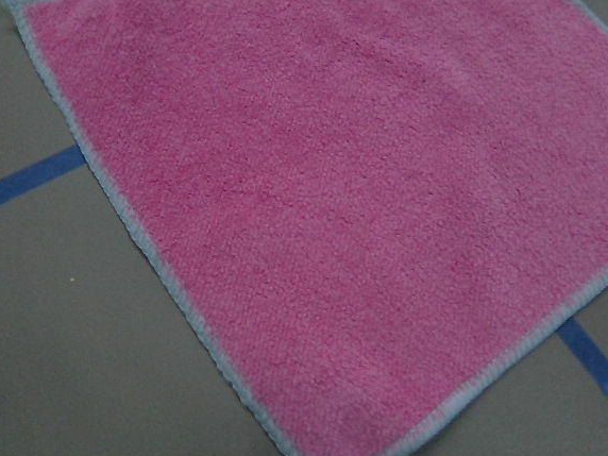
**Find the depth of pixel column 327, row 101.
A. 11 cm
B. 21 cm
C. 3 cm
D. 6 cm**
B

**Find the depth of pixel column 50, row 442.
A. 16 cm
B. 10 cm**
A

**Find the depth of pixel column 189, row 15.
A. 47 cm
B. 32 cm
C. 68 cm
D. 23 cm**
D

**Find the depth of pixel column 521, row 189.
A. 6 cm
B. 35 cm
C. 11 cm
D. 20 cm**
D

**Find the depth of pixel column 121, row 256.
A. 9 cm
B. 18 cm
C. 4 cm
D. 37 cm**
B

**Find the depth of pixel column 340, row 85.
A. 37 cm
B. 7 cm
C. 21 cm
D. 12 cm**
C

